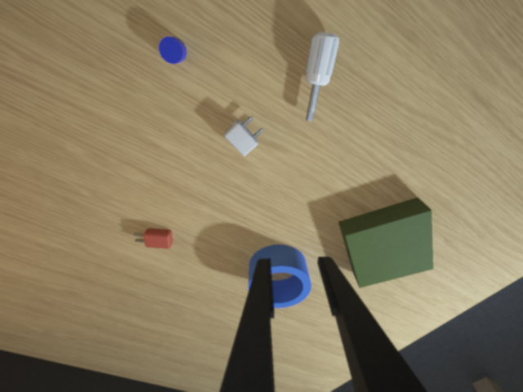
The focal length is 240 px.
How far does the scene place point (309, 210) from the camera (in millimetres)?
375

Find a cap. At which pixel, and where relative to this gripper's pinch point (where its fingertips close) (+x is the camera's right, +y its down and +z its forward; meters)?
(173, 50), offset (-0.107, -0.181, 0.119)

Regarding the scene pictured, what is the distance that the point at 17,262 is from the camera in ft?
1.371

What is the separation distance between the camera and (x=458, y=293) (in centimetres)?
48.7

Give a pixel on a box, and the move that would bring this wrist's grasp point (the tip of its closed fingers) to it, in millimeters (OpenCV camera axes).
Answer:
(389, 241), offset (174, 35, 236)

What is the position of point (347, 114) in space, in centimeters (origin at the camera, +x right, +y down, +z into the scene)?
(10.6, -10.0, 30.1)

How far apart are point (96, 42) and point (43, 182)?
20.9cm

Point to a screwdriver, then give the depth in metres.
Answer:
(320, 65), 0.248 metres

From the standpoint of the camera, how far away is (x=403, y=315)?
20.53 inches

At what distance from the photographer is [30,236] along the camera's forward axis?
389 mm

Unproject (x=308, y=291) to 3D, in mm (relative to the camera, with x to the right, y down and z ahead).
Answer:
(77, 155, 399)

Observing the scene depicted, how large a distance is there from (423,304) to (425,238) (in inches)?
9.10

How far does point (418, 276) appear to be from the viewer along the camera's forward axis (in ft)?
1.502

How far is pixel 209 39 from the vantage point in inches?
10.15

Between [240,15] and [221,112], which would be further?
[221,112]

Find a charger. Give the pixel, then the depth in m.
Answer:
(242, 136), 0.292 m

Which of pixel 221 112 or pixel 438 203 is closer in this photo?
pixel 221 112

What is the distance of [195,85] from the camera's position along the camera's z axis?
0.921 feet

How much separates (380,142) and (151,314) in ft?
1.729

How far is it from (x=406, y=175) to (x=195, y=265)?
367 mm
